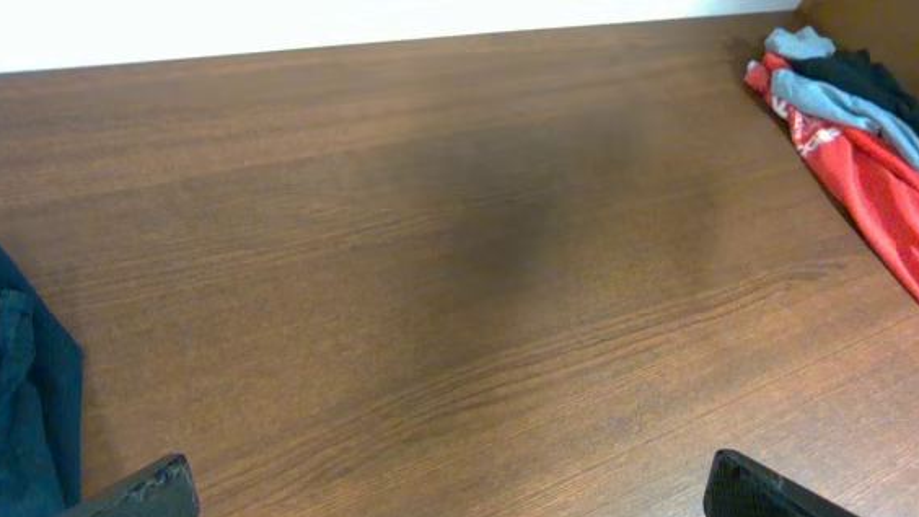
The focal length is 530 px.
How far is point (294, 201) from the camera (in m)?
0.451
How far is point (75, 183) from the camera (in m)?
0.411
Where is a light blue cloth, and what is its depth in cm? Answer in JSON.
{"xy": [817, 98], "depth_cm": 64.1}
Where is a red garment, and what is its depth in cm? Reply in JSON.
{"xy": [906, 220], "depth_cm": 60.0}
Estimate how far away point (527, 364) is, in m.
0.427
